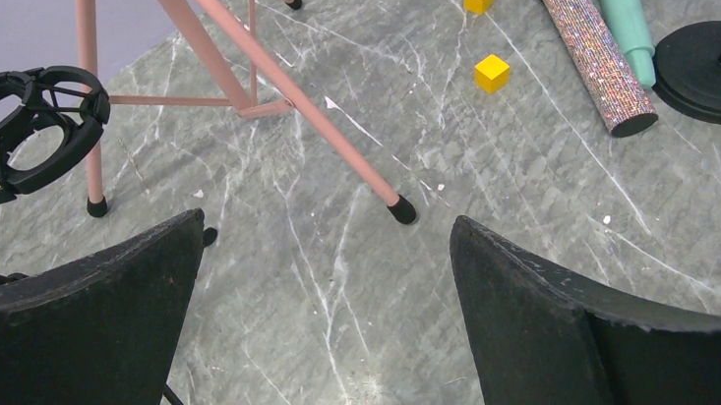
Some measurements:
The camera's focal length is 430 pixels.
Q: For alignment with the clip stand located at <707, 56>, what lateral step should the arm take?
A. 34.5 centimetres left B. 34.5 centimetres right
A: B. 34.5 centimetres right
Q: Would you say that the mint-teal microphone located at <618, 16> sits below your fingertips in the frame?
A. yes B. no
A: B. no
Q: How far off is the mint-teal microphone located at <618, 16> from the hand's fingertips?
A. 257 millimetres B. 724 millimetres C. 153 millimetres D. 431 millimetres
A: D. 431 millimetres
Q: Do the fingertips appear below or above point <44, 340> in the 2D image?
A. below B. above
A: B. above
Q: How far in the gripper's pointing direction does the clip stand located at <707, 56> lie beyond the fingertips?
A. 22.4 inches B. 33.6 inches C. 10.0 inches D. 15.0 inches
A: C. 10.0 inches
